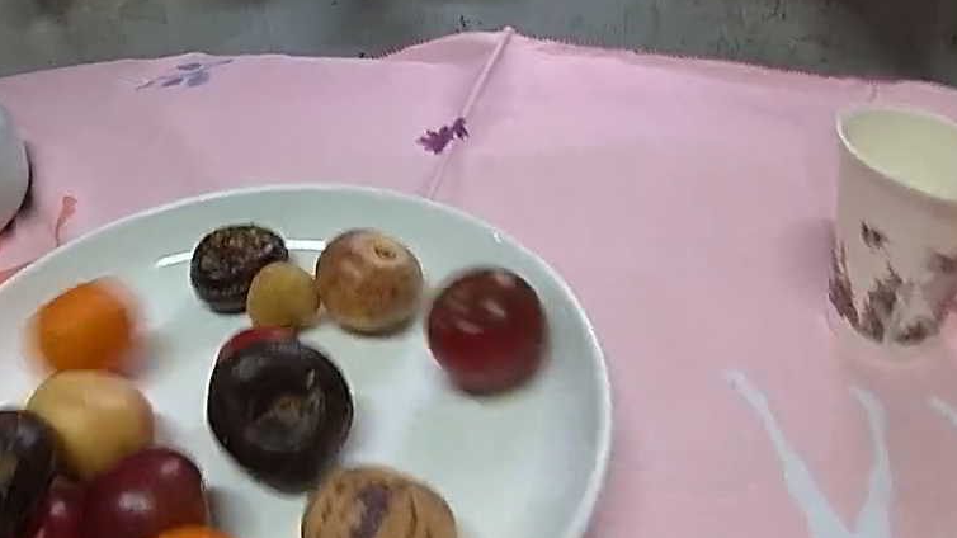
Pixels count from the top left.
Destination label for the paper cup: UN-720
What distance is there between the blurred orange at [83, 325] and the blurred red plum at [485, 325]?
5.6in

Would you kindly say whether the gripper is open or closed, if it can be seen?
The gripper isn't visible.

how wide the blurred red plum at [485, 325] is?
1.6in

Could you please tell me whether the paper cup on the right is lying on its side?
No, the cup is standing upright.

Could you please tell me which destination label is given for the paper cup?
UN-720

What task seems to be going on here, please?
It seems to involve handling or sorting the items on the plate, though no action is clearly visible.

